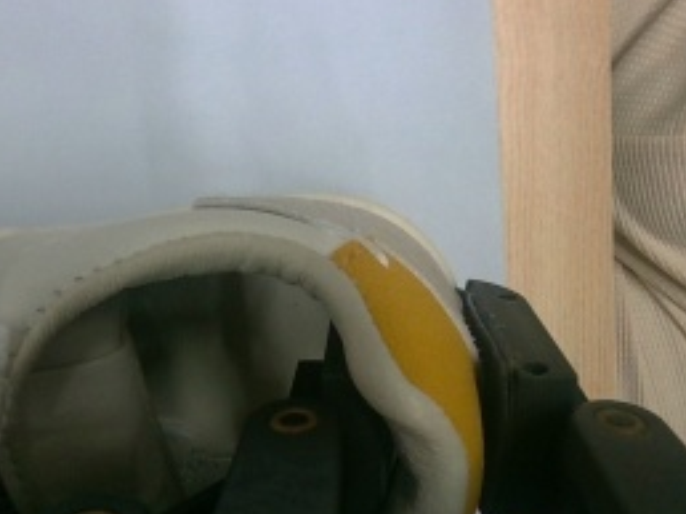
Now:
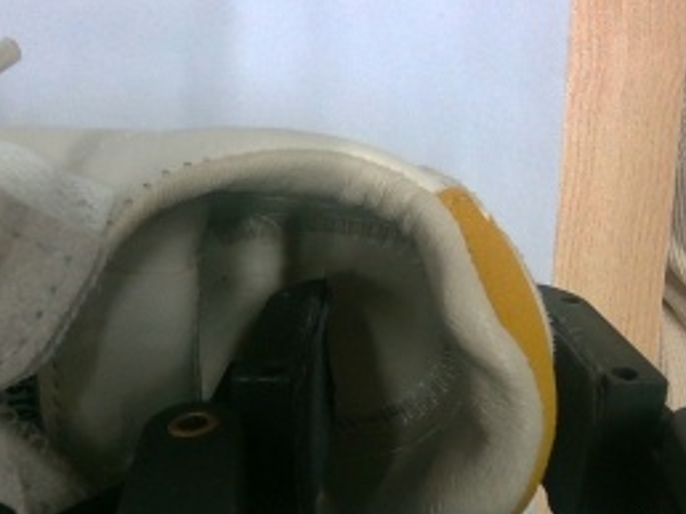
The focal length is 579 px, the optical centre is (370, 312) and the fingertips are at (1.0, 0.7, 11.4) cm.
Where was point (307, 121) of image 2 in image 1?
[255, 162]
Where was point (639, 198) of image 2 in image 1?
[581, 180]
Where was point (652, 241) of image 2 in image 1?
[598, 217]
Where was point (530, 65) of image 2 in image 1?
[461, 72]
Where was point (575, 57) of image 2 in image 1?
[505, 57]
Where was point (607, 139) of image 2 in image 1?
[544, 130]
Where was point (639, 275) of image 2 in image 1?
[589, 250]
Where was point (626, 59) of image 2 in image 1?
[553, 54]
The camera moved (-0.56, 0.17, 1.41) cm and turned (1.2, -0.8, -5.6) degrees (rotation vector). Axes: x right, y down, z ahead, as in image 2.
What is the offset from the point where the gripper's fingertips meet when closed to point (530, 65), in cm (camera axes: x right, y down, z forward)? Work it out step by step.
Match in image 1: (461, 72)
Lens distortion: small
Corrected for the turn = (461, 72) rotated by (-1.2, 0.8, 5.6) degrees = (491, 96)
Parallax in x = 491 − 530 = -39 px
Pixels from centre = 491 − 370 = 121 px
Depth = (focal length × move right − pixels from centre × move ahead) ÷ parallax = (579 × (-0.56) − 121 × 1.41) ÷ (-39) = (-324.24 − 170.61) ÷ (-39) = -494.85 ÷ (-39) = 12.7 cm
Right of the camera = (x − centre x) × depth ÷ focal length = (530 − 370) × 12.7 ÷ 579 = 3.5 cm
Down from the camera = (y − centre y) × depth ÷ focal length = (65 − 312) × 12.7 ÷ 579 = -5.4 cm
Offset = (right, down, depth) − fingertips = (3.5, -5.4, 12.7) − (1.0, 0.7, 11.4) = (2.5, -6.1, 1.3) cm
Between the fingers? no
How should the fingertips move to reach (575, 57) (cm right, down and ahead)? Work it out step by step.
Match in image 1: (505, 57)
Lens distortion: small
Corrected for the turn = (505, 57) rotated by (-1.2, 0.8, 5.6) degrees = (536, 85)
Parallax in x = 536 − 575 = -39 px
Pixels from centre = 536 − 370 = 166 px
Depth = (focal length × move right − pixels from centre × move ahead) ÷ parallax = (579 × (-0.56) − 166 × 1.41) ÷ (-39) = (-324.24 − 234.06) ÷ (-39) = -558.3 ÷ (-39) = 14.3 cm
Right of the camera = (x − centre x) × depth ÷ focal length = (575 − 370) × 14.3 ÷ 579 = 5.1 cm
Down from the camera = (y − centre y) × depth ÷ focal length = (57 − 312) × 14.3 ÷ 579 = -6.3 cm
Offset = (right, down, depth) − fingertips = (5.1, -6.3, 14.3) − (1.0, 0.7, 11.4) = (4.1, -7.0, 2.9) cm
Between the fingers? no
